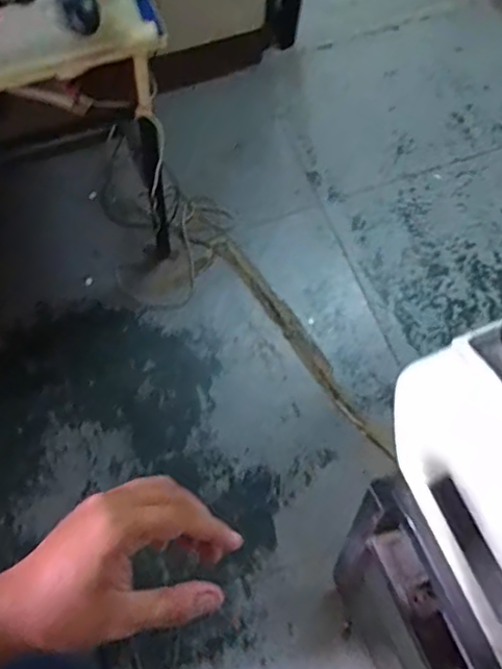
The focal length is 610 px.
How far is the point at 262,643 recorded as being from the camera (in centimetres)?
143.3

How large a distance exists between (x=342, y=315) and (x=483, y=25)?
140.0cm

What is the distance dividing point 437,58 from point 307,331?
4.004 ft

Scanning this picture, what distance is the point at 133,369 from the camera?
64.58 inches

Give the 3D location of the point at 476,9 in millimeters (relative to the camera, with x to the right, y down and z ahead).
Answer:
(869, -1252, 2343)

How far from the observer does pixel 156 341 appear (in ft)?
5.513

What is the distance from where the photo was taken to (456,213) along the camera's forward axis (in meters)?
1.909

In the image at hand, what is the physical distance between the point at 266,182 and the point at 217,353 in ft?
1.965

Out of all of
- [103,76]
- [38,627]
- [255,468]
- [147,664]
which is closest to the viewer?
[38,627]

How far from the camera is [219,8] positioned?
180.2 centimetres

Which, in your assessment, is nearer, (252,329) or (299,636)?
(299,636)

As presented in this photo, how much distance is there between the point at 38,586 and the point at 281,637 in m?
1.174

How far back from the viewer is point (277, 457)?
158.8 centimetres

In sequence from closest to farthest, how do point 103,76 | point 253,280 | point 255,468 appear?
point 103,76 < point 255,468 < point 253,280

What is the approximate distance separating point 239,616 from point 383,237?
43.71 inches

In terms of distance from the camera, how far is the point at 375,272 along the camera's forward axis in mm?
1815

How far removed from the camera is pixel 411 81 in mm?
2150

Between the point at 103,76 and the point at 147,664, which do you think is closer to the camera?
the point at 103,76

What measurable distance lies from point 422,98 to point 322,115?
14.36 inches

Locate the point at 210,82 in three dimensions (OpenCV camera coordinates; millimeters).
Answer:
(-137, -865, 2052)

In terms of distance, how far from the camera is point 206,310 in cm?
172.5

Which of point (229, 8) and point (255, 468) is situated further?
point (229, 8)

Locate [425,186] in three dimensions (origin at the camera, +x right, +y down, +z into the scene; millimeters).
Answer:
(550, -471, 1951)
